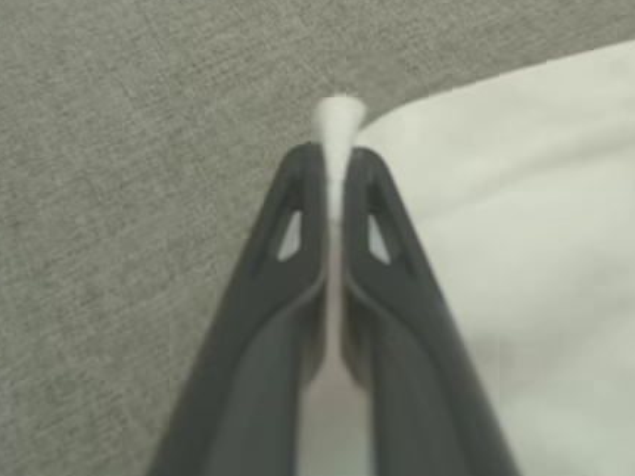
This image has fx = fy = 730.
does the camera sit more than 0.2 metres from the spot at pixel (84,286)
Nope.
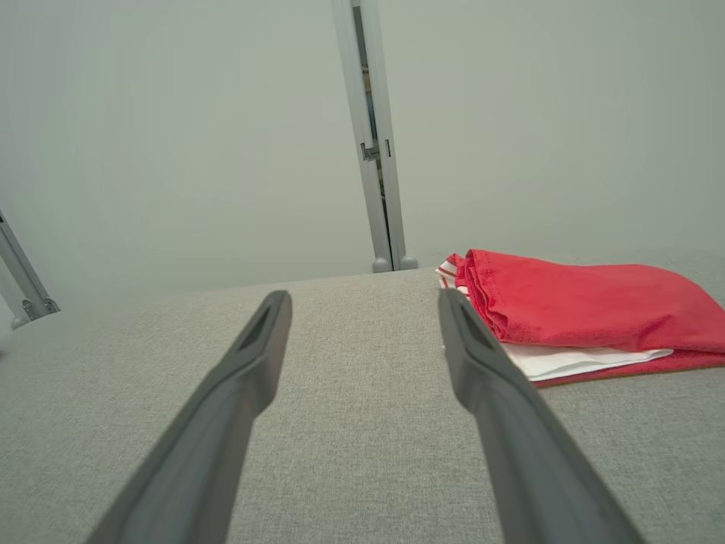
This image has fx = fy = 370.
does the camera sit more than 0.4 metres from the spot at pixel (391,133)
Yep.
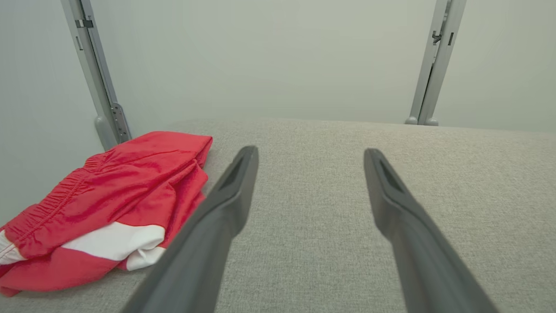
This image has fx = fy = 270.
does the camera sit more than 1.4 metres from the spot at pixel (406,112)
Nope.
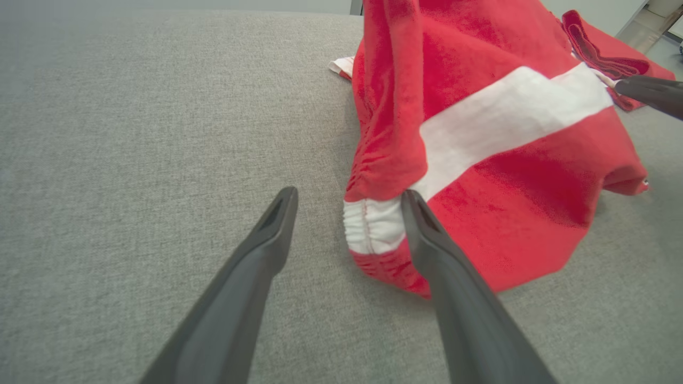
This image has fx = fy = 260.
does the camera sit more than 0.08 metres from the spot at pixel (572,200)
Yep.
